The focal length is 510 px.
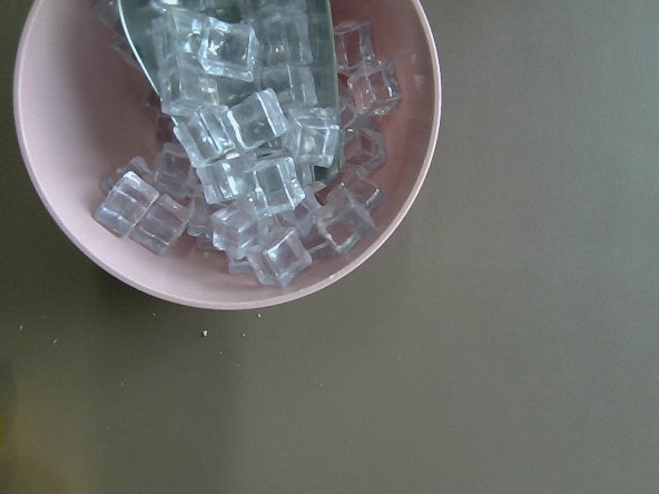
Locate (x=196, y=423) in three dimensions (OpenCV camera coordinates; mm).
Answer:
(-88, 117, 342)

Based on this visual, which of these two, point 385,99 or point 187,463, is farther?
point 187,463

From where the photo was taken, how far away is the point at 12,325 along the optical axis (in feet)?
1.104

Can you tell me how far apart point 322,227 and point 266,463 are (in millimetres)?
176

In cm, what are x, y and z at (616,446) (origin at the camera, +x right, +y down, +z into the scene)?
(19.3, 13.5, 34.8)

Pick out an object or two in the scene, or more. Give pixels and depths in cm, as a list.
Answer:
- metal scoop [144, 10]: 24.8 cm
- pink bowl [69, 230]: 24.0 cm

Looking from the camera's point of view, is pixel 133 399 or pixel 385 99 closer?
pixel 385 99

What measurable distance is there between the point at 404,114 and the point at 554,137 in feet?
0.400

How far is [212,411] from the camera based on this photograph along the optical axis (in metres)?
0.342

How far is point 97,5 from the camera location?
0.263 metres

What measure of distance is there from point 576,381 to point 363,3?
0.899ft

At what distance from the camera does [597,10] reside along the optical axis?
1.110ft

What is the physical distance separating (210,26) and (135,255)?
0.396 ft

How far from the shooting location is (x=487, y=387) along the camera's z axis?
0.345m

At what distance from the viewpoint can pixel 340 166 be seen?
0.258 m

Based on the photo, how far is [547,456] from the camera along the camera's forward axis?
0.348 meters

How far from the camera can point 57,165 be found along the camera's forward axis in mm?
255
